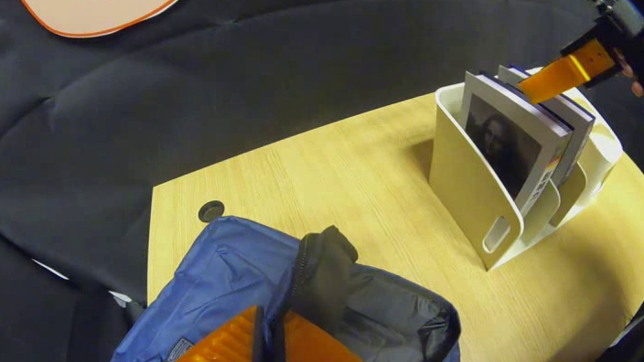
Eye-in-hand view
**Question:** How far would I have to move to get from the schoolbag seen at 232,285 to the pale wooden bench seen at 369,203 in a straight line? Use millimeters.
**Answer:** I'd say 283 millimeters.

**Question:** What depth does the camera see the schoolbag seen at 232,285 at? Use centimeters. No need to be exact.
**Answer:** I'd say 34 centimeters.

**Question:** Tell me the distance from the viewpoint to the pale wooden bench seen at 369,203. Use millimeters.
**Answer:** Somewhere near 515 millimeters.

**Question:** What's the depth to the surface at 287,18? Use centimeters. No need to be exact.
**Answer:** 41 centimeters.

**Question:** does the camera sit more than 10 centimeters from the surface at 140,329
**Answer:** yep

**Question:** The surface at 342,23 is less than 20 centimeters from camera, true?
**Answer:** nope

